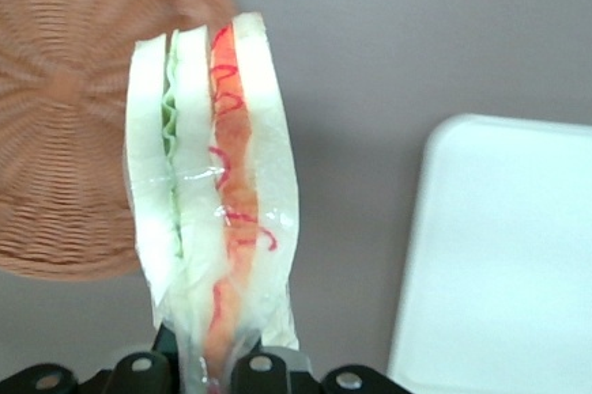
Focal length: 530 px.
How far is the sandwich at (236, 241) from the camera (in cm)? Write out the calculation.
True span ≈ 4.7 cm
Edges: (138, 253), (299, 234)
Span in the image = √((299 - 138)² + (253 - 234)²) = 162 px
Depth = focal length × true span / span in the image = 530 × 4.7 / 162 = 15.4 cm
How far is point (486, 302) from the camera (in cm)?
45.3
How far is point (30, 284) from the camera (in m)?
0.471
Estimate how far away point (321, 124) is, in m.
0.428
